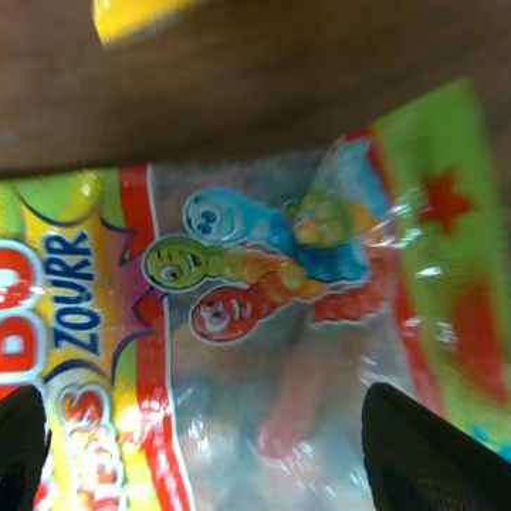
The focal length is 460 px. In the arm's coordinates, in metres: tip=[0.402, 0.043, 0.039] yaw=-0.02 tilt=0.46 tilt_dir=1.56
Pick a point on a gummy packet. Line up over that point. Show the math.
Gummy packet: at (199, 297)
Going straight down, the gripper lands at: (197, 385)
Offset right in the image ≈ 0.001 m
Offset up in the image ≈ 0.024 m
Image right, in the arm's axes = (cos(yaw), sin(yaw)) = (cos(-0.02), sin(-0.02)) = (1.000, -0.020)
Image up, in the arm's axes = (-sin(yaw), cos(yaw)) = (0.020, 1.000)
Move = offset right · image right + offset up · image up = 0.001 · (1.000, -0.020) + 0.024 · (0.020, 1.000) = (0.001, 0.024) m
New position = tip + move = (0.402, 0.043) + (0.001, 0.024) = (0.403, 0.067) m
Length of the move = √(0.001² + 0.024²) = 0.024 m
Lined up to begin with (within 0.02 m)? 0.024 ≥ 0.02, so no
